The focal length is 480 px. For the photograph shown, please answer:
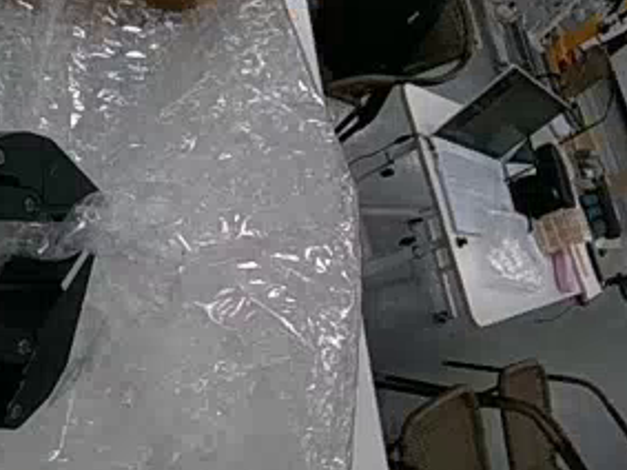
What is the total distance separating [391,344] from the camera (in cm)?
213.0

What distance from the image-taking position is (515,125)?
1.242 m

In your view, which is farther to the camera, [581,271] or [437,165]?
[581,271]

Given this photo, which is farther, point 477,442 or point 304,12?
point 477,442

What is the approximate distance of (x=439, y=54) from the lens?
1484 millimetres

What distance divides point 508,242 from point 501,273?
0.105 metres

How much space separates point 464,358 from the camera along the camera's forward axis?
8.279ft

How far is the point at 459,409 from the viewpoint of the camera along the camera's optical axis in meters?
1.435

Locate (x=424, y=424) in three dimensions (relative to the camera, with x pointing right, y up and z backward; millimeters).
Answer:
(297, -512, -1298)

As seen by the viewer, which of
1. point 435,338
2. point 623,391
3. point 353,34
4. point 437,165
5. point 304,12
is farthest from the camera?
point 623,391

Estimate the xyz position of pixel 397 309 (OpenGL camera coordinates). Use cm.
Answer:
(38.6, -34.3, -223.0)

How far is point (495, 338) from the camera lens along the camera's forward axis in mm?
2830

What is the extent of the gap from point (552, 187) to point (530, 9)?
13.822 ft

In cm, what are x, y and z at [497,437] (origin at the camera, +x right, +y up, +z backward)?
(99.7, -110.4, -261.7)

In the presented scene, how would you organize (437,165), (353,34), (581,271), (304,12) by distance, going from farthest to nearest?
(581,271)
(353,34)
(437,165)
(304,12)

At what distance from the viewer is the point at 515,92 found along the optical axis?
1.077 m

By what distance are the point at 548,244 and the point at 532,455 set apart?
757mm

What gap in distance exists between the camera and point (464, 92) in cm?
360.5

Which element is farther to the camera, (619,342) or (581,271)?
(619,342)

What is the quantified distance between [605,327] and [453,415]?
3972 millimetres

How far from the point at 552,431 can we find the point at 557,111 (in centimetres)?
89.8

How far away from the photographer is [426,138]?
1130 millimetres

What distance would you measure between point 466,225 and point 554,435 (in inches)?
29.01
